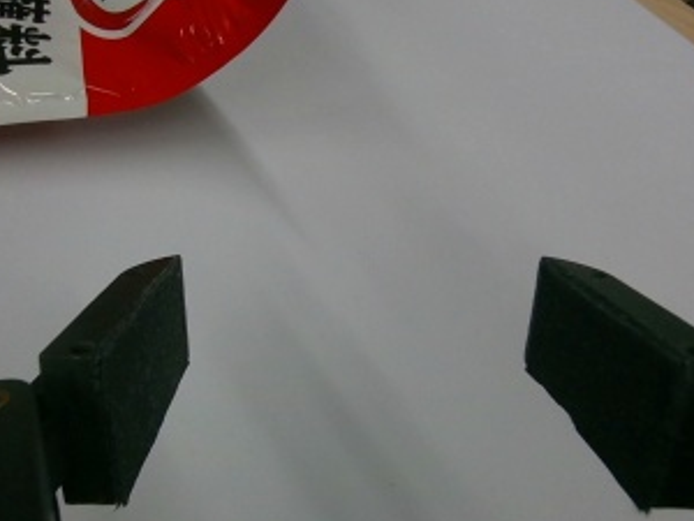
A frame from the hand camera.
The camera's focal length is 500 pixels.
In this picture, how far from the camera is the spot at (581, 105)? 0.277m
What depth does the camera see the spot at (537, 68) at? 0.286m
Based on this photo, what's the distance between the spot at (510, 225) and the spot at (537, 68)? 0.116m
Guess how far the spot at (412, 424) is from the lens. 0.171m
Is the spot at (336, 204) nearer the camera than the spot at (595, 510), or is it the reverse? the spot at (595, 510)
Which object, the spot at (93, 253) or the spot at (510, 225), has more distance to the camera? the spot at (510, 225)
